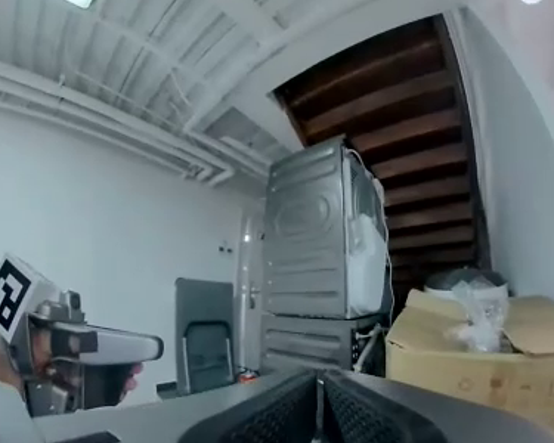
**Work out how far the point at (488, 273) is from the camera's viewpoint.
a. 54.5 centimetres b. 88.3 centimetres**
b.

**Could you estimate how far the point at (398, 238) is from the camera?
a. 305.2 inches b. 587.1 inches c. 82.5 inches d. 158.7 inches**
c.

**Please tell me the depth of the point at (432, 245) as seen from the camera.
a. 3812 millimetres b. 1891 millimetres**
b.

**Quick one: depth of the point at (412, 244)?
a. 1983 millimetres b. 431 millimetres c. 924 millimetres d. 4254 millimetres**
a.

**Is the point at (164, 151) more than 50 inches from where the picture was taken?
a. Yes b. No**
a.

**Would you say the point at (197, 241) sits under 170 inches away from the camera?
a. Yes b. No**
a.

